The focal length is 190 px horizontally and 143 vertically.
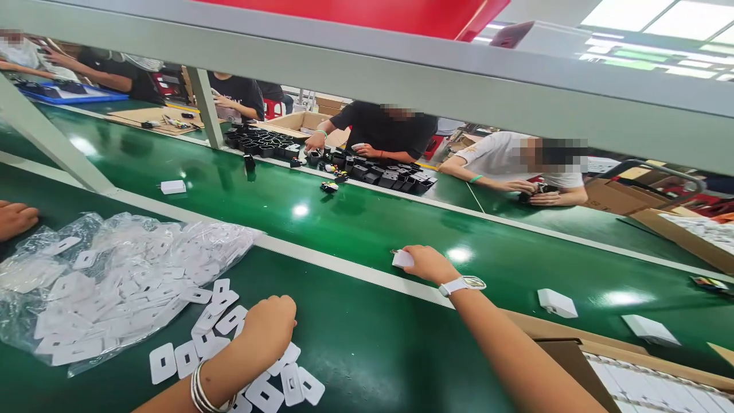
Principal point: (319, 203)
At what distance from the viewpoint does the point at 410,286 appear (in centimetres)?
41.7

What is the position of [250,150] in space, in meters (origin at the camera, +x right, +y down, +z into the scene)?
(-0.288, -0.296, 0.796)

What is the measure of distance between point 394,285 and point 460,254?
0.296 m

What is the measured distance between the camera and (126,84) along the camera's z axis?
1.054 meters

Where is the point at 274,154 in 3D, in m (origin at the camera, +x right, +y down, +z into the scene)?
(-0.200, -0.293, 0.852)

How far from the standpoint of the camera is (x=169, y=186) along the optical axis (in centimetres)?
55.0

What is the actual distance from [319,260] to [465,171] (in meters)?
1.016

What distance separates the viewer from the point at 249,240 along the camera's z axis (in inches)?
16.71

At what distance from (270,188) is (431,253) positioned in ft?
2.523

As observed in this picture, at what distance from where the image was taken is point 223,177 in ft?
3.341

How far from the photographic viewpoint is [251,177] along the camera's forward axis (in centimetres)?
76.6

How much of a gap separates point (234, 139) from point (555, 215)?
1.449m

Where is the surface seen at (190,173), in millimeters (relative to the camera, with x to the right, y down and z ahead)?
(-701, -222, 1035)

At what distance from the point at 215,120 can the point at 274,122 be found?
0.625 meters

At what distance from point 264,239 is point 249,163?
43.3 centimetres

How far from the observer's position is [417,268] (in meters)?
0.379

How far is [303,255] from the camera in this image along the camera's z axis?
0.439 m

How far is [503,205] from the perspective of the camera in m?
0.893
